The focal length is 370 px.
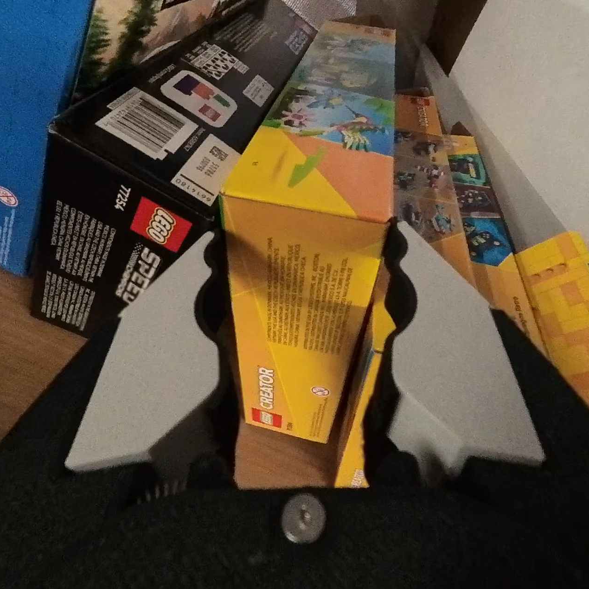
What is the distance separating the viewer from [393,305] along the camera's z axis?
11.0 cm

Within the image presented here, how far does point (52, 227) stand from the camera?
155 mm

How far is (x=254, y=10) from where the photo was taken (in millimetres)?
245

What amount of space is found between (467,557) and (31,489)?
0.207ft

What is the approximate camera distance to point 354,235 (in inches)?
5.02

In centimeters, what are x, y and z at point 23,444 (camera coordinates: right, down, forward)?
(-4.5, 2.4, 6.8)

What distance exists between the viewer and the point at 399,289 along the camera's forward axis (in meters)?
0.101

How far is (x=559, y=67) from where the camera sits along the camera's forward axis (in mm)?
248

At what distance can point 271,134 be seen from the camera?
0.152 meters

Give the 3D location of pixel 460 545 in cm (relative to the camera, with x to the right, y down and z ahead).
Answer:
(2.1, 3.1, 5.0)

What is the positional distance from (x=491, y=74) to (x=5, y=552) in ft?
1.321

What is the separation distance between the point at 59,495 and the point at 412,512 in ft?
0.170

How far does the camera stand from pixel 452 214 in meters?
0.191

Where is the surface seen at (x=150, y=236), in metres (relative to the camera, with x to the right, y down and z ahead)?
(-0.056, -0.024, 0.148)

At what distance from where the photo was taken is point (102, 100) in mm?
134
